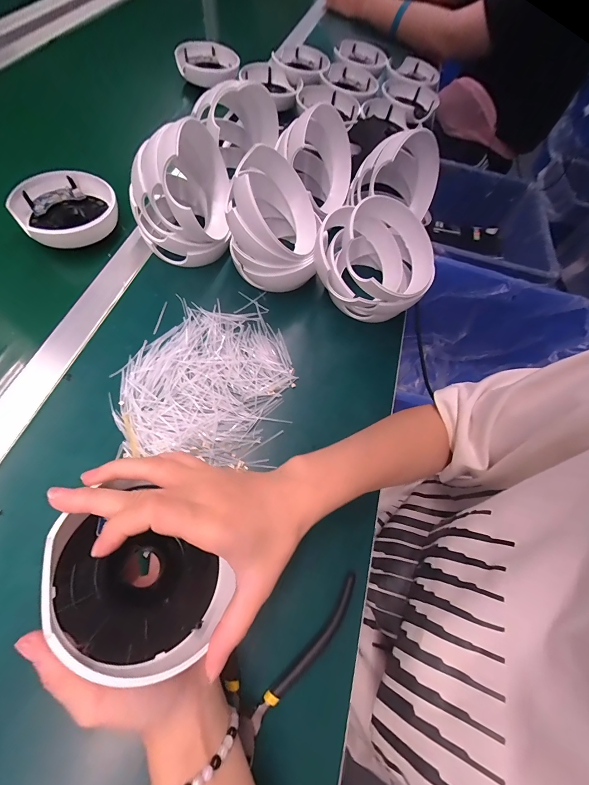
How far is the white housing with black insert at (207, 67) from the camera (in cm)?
59.6
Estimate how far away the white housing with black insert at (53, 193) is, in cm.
40.2
